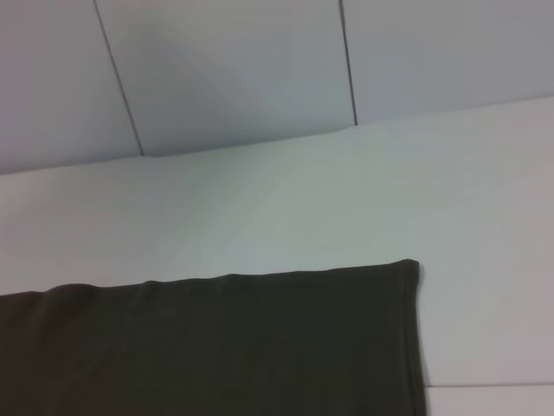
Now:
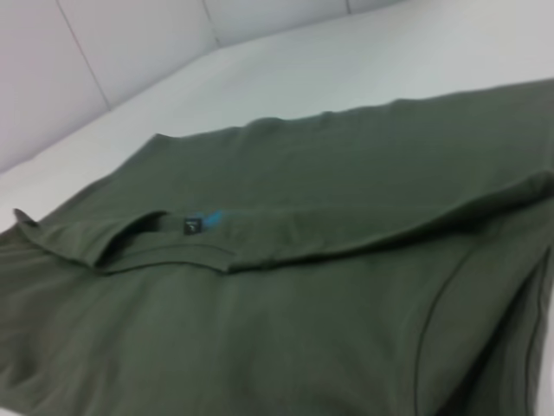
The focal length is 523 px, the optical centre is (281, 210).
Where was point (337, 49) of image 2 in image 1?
[124, 220]
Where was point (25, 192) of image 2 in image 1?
out of view
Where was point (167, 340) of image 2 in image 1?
out of view
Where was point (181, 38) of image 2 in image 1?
out of view
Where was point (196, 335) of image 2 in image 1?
out of view
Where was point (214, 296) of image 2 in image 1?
out of view
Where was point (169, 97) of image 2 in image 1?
out of view
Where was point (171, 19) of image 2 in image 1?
out of view
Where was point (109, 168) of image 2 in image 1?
out of view
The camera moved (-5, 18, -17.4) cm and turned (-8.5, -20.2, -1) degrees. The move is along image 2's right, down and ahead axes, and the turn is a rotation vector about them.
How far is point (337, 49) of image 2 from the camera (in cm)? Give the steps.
Same point in image 1: (124, 220)
Lens distortion: small
With the camera's turn undone = (124, 220) rotated by (8.5, 20.2, 1) degrees = (313, 141)
Parallax in y = 141 − 49 = 92 px
Pixels from centre = 141 − 210 = -69 px
Depth = (focal length × move down − pixels from centre × move ahead) / parallax = (523 × 18 − (-69) × (-17.4)) / 92 = (9414 − 1200.6) / 92 = 8213.4 / 92 = 89.3 cm
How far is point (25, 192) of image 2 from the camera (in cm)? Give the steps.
Same point in image 1: out of view, so can't triangulate
Depth ≈ 76.9 cm
